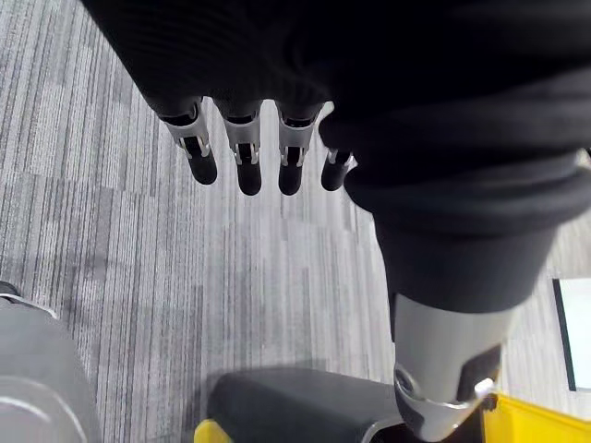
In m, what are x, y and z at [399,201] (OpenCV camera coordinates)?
(0.018, -0.005, 0.053)

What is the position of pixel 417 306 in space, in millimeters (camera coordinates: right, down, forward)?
(38, 25, 92)

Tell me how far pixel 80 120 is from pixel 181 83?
588mm

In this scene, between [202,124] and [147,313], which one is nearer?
[202,124]

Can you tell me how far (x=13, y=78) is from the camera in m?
0.455

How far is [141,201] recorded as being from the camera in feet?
1.754

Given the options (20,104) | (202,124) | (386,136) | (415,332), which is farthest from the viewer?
(20,104)

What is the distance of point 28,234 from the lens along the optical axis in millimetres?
434

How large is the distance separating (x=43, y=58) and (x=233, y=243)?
0.471 metres

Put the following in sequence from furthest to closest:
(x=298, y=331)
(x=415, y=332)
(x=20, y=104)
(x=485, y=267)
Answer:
(x=298, y=331), (x=20, y=104), (x=415, y=332), (x=485, y=267)

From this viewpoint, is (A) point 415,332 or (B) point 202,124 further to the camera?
(B) point 202,124

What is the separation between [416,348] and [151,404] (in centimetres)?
56.3

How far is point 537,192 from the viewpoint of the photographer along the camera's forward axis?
61mm

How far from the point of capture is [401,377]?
0.381 ft

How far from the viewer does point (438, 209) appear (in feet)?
0.197

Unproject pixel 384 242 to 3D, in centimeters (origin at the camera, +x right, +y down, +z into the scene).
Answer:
(2.1, 0.3, 7.1)

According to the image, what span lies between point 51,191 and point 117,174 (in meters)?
0.101

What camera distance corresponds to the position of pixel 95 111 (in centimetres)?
51.7

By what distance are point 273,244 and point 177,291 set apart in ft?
0.802

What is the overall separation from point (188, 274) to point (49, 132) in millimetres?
338

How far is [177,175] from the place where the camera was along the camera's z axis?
58.3 centimetres

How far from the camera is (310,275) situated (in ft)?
2.469

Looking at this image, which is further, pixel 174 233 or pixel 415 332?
pixel 174 233
